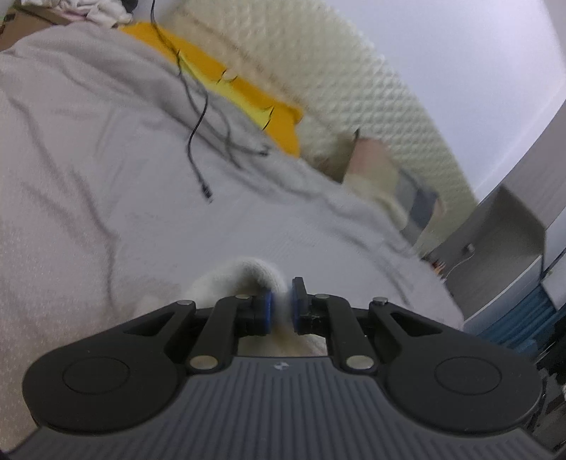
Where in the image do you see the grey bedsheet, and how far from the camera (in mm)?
[88,159], 225 mm

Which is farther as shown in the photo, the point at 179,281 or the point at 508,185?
the point at 508,185

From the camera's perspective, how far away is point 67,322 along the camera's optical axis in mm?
117

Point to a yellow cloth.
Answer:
[226,81]

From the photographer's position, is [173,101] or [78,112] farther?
[173,101]

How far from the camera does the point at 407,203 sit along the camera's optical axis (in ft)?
3.548

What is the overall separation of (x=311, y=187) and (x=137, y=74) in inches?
17.59

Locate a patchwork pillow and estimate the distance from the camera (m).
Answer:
[382,170], 0.966 m

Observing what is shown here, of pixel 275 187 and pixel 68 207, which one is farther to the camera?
pixel 275 187

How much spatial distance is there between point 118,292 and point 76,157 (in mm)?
157

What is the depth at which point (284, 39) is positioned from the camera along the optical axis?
2.524 ft

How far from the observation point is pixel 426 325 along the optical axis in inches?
3.03

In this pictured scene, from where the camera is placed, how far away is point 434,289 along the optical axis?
0.965m

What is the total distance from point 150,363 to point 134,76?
0.478m

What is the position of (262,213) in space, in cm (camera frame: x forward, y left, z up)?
(46.0, 3.9, 1.8)

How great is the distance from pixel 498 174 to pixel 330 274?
1.672 metres

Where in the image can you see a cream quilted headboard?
[354, 88]

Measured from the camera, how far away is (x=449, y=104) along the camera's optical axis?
1.039m

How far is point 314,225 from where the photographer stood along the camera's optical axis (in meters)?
0.568

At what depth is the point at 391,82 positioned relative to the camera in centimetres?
91.2

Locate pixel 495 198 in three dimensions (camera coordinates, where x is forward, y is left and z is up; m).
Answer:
(1.388, -1.441, 0.171)
